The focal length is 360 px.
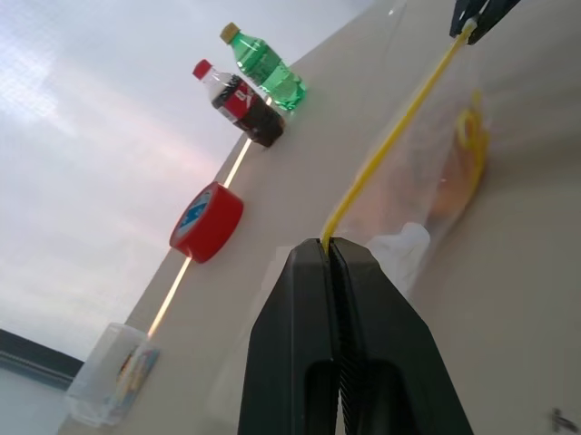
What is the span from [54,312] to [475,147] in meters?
0.843

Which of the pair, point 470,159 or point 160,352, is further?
point 160,352

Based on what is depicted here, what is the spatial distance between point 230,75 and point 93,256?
1.686 feet

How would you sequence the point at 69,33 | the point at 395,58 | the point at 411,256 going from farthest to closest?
the point at 69,33 > the point at 395,58 > the point at 411,256

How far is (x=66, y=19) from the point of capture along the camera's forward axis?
734 millimetres

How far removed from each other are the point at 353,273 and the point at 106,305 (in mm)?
864

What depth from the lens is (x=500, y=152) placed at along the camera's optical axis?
0.684ft

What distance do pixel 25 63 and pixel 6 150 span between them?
7.05 inches

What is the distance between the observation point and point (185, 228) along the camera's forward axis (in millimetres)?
505

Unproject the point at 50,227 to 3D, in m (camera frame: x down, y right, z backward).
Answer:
(0.013, -0.501, -0.739)

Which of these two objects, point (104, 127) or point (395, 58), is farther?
point (104, 127)

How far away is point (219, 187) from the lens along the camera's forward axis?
20.42 inches

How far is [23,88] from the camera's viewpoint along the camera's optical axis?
70.4 cm

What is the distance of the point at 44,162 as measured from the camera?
0.732 meters

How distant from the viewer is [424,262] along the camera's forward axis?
0.200 meters

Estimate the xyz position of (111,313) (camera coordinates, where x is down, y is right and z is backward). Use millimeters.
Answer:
(209, -408, -808)

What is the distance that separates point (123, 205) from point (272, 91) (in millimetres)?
451

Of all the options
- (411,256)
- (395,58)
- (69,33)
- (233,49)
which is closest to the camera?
(411,256)

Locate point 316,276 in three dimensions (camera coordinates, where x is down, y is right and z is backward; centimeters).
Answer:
(1.2, 0.5, -7.5)

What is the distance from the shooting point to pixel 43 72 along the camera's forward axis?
2.358 feet

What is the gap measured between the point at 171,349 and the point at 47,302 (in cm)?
47.6

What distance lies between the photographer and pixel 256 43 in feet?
1.884
